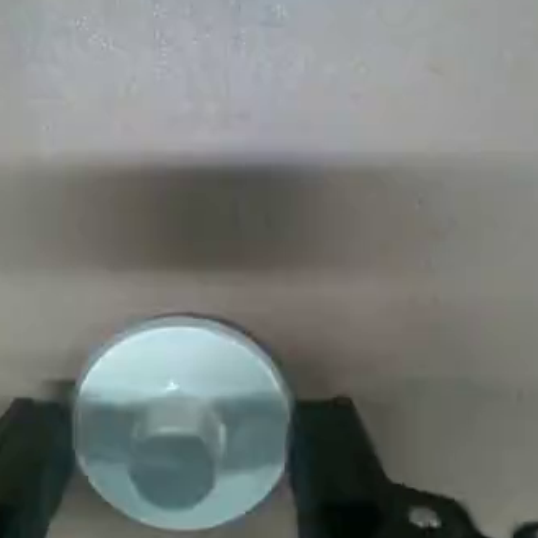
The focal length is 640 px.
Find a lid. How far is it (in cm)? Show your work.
Position in the image: (180, 396)
Opposite edges: (182, 316), (182, 529)
Apparent size = 529 - 316 = 213 px
Real size: about 5.8 cm
Distance from the camera = focal length * real size / apparent size = 640 * 5.8 / 213 = 17.4 cm
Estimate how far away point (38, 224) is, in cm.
17.3
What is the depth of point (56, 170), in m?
0.17
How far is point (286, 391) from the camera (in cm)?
17.2
